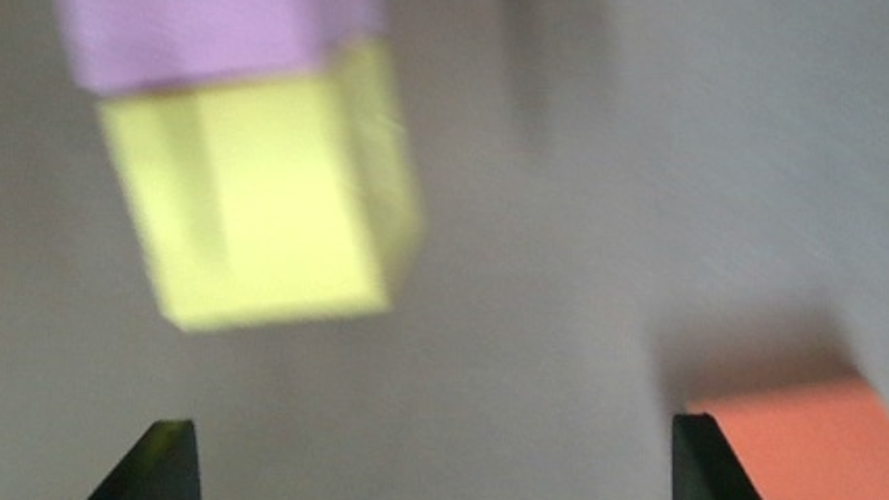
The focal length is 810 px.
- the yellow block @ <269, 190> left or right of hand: left
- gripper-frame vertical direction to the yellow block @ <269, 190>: up
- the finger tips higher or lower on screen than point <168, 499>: higher
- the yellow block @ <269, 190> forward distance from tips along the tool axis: 4.3 cm
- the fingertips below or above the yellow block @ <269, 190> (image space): below
